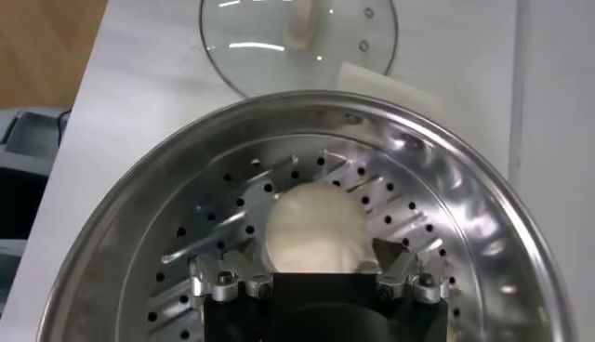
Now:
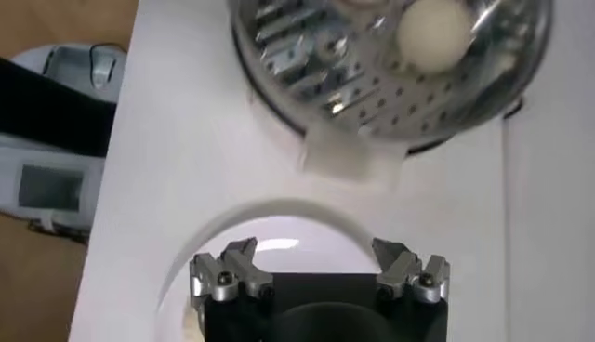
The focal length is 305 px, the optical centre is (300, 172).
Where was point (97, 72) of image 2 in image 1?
[65, 137]
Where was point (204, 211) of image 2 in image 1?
out of view
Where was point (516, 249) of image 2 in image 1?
out of view
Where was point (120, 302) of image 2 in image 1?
out of view
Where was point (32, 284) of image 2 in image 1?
out of view
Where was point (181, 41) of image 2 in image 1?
hidden
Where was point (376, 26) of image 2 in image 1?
hidden
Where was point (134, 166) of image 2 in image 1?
out of view
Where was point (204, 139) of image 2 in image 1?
out of view
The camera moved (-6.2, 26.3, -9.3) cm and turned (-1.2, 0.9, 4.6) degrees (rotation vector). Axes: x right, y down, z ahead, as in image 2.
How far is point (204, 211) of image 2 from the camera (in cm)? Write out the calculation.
In image 1: out of view, so can't triangulate
Depth by eye ~ 42.4 cm
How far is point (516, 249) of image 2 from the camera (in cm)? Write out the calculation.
In image 1: out of view, so can't triangulate
Depth by eye ~ 45.3 cm
